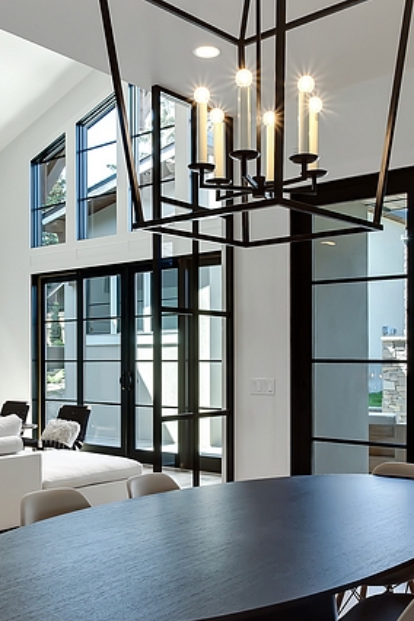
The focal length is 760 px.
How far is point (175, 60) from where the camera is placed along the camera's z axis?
4.49 metres

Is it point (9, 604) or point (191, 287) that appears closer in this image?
point (9, 604)

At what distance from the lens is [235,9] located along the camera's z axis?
377 centimetres

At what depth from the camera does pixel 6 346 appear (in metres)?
9.33

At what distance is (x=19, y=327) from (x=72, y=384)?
3.63 feet

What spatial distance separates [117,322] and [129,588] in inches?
260

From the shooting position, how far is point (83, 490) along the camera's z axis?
5255 mm

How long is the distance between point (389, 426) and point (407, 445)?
0.57 ft

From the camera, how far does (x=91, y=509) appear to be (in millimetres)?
2572

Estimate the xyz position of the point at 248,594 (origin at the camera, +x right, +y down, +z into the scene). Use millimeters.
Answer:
(88, 605, 1556)

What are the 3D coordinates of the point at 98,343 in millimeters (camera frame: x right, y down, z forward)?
(-1194, 385, 8334)

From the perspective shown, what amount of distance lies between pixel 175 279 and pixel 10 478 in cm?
193

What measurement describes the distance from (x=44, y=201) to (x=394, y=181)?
5452 millimetres

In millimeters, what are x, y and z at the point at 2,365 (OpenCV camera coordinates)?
(-2532, 702, 9338)

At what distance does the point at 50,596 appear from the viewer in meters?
1.52

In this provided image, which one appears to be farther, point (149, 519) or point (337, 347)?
point (337, 347)

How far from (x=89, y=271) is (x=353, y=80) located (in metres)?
4.33

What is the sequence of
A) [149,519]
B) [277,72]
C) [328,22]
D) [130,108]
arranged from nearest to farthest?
1. [277,72]
2. [149,519]
3. [328,22]
4. [130,108]

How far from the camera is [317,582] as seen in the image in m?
1.64

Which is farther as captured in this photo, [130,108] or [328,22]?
[130,108]

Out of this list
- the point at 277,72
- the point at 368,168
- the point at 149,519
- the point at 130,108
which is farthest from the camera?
the point at 130,108

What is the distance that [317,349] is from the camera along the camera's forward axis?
5103 mm

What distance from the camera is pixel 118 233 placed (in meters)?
8.15
